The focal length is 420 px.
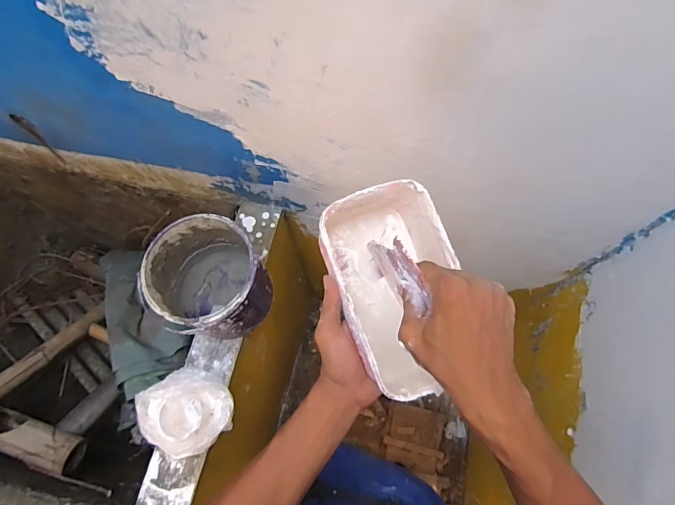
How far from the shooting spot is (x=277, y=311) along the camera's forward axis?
1023mm

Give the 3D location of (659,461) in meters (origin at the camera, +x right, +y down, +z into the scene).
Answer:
(0.406, 0.264, 0.536)

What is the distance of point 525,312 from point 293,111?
0.816m

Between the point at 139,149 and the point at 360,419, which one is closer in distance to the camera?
the point at 139,149

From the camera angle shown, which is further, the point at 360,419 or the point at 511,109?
the point at 360,419

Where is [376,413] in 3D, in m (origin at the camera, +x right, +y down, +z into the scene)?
(0.138, 0.567, 1.494)

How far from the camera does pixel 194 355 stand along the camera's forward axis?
82.9cm

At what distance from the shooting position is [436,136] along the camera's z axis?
0.577 meters

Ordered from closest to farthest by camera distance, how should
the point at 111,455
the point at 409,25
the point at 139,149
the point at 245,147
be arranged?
1. the point at 409,25
2. the point at 245,147
3. the point at 139,149
4. the point at 111,455

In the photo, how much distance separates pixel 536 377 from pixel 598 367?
0.294 m

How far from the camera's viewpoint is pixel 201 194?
3.173 feet

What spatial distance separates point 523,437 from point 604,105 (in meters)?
0.412

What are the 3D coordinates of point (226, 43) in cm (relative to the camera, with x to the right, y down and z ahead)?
(-13.4, -25.3, 51.2)

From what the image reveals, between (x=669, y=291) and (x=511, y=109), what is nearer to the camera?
(x=511, y=109)

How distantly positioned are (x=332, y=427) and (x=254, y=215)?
603 mm

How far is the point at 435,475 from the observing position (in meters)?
1.368

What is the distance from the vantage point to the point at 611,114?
51.6 cm

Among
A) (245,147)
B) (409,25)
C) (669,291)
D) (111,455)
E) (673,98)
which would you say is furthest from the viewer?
(111,455)

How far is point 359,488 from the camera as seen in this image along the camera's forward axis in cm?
55.2

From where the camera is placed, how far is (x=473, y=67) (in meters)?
0.452

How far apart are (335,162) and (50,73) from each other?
1.605 feet

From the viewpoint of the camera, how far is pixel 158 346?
113.3cm

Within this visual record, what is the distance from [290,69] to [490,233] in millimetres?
457
